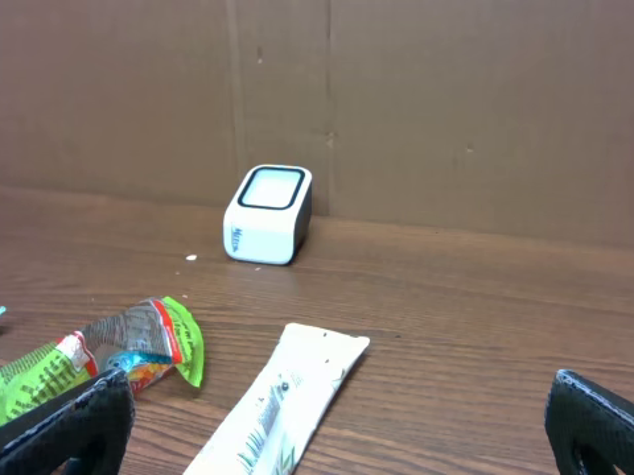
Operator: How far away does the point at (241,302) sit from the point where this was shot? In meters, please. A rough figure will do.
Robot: 0.46 meters
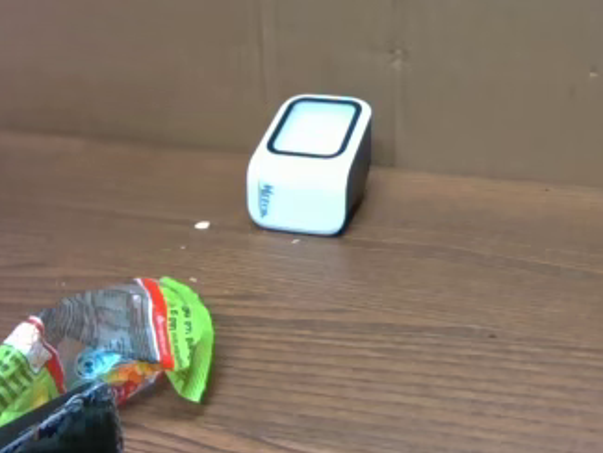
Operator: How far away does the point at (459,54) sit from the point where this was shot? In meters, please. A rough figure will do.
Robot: 0.58 meters
